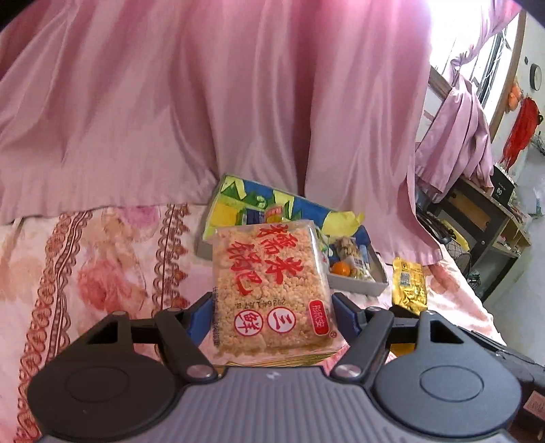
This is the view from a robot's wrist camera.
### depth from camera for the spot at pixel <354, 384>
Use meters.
0.055 meters

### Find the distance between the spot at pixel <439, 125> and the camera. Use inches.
29.0 inches

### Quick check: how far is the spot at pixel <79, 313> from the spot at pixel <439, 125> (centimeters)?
111.9 centimeters

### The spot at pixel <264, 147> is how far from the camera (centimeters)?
57.3 centimeters

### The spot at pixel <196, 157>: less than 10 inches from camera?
no

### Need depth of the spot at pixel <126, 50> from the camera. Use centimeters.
34.1 centimeters

